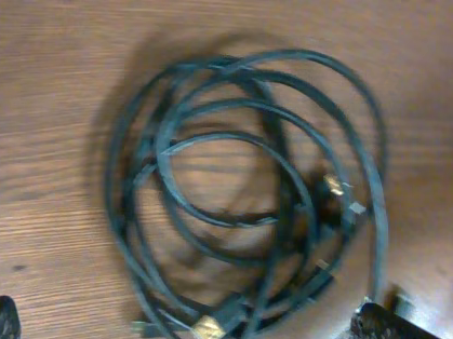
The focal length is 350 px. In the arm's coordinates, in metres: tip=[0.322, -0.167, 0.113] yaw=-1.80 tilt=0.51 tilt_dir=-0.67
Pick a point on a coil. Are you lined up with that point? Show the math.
Coil: pixel (122, 216)
Spot straight below the gripper: (145, 249)
Error right in the image ≈ -0.014 m
Error up in the image ≈ 0.020 m
Image right, in the arm's axes = (cos(yaw), sin(yaw)) = (cos(-1.80), sin(-1.80)) = (-0.227, -0.974)
Image up, in the arm's axes = (-sin(yaw), cos(yaw)) = (0.974, -0.227)
Move = error right × image right + error up × image up = -0.014 × (-0.227, -0.974) + 0.020 × (0.974, -0.227) = (0.023, 0.009) m
Goal = tip + move = (0.322, -0.167) + (0.023, 0.009) = (0.345, -0.158) m
Distance to move = √(0.023² + 0.009²) = 0.025 m
Lined up (within 0.02 m)? 0.025 ≥ 0.02, so no
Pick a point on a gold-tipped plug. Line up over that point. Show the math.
Gold-tipped plug: pixel (210, 330)
Spot straight below the gripper: (145, 249)
Error right in the image ≈ 0.039 m
Error up in the image ≈ -0.048 m
Image right, in the arm's axes = (cos(yaw), sin(yaw)) = (cos(-1.80), sin(-1.80)) = (-0.227, -0.974)
Image up, in the arm's axes = (-sin(yaw), cos(yaw)) = (0.974, -0.227)
Move = error right × image right + error up × image up = 0.039 × (-0.227, -0.974) + (-0.048) × (0.974, -0.227) = (-0.056, -0.027) m
Goal = tip + move = (0.322, -0.167) + (-0.056, -0.027) = (0.266, -0.194) m
Distance to move = √((-0.056)² + (-0.027)²) = 0.062 m
Already lined up (within 0.02 m)? 0.062 ≥ 0.02, so no
